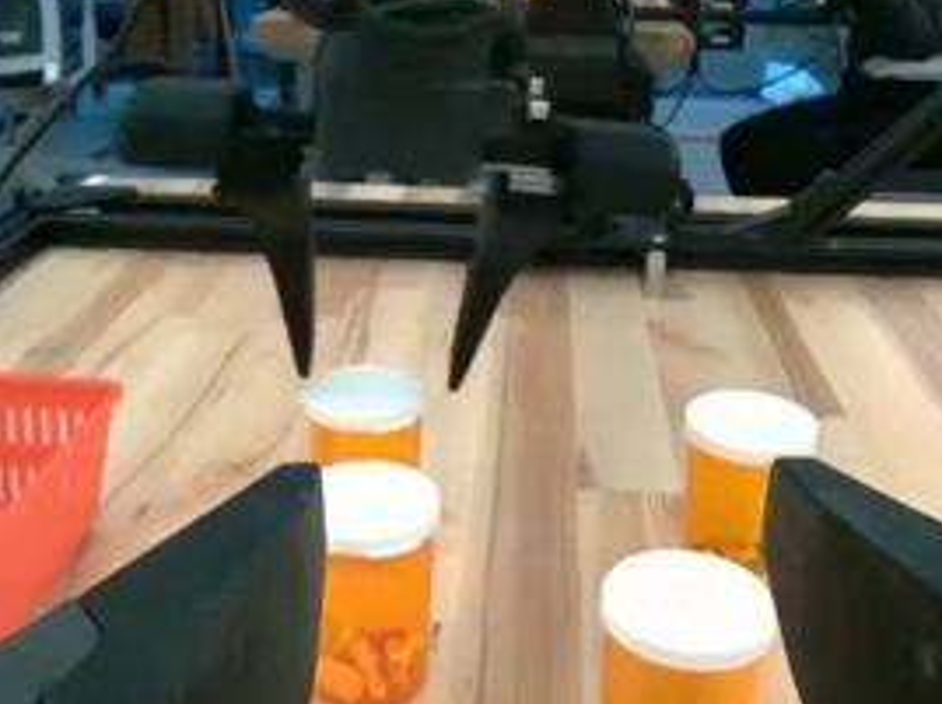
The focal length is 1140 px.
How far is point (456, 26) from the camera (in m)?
0.310
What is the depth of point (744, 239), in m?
0.742
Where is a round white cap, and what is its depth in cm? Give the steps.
Location: (744, 425)
Edge pixels: (684, 418), (816, 437)
Span in pixels = sqrt((816 - 684)^2 + (437 - 418)^2) = 133 px
Real span: about 4.5 cm
Depth = focal length * real span / span in pixels = 1140 * 4.5 / 133 = 38.6 cm
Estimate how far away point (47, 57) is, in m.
3.191
